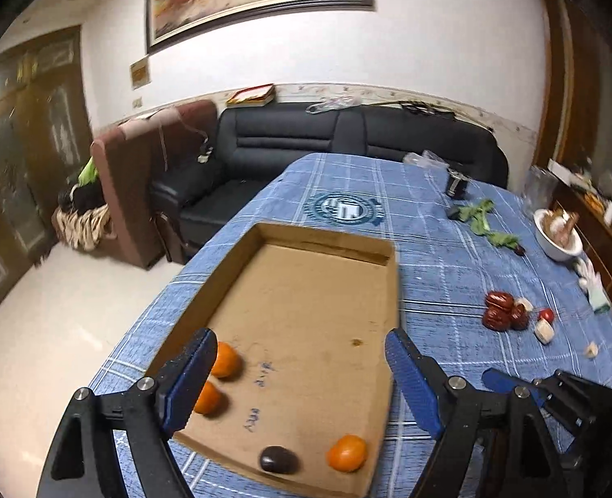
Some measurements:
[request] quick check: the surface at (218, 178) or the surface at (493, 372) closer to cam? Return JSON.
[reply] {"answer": "surface at (493, 372)"}
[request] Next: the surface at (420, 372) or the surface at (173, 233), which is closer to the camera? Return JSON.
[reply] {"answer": "surface at (420, 372)"}
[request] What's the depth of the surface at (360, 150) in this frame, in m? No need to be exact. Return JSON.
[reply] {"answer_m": 1.3}
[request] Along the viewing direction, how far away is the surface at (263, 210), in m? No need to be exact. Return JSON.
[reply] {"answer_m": 0.5}
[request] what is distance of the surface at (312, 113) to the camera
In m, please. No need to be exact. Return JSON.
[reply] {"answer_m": 1.3}
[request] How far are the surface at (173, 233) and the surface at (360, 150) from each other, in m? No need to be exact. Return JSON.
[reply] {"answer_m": 1.2}
